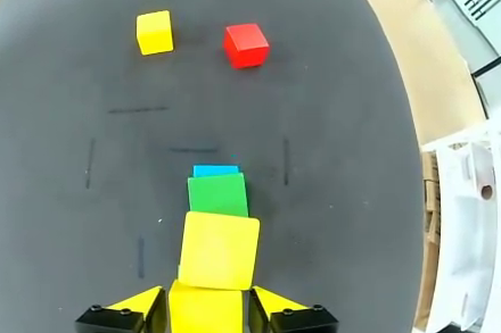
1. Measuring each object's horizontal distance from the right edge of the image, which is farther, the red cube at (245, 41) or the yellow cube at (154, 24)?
The yellow cube.
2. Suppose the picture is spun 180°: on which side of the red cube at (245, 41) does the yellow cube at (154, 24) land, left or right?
Right.
